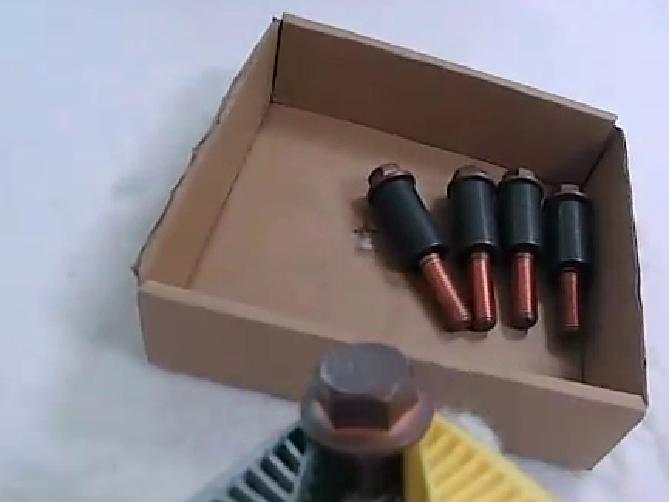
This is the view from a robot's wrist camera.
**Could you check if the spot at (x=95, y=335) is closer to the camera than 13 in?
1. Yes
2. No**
1

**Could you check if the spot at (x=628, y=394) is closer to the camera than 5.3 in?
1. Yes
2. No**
2

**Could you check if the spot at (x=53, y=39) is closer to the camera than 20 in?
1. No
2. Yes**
2

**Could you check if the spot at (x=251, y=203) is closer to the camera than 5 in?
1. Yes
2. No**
2

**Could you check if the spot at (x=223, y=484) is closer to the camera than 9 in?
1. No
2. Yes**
2

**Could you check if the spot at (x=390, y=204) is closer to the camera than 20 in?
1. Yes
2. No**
1

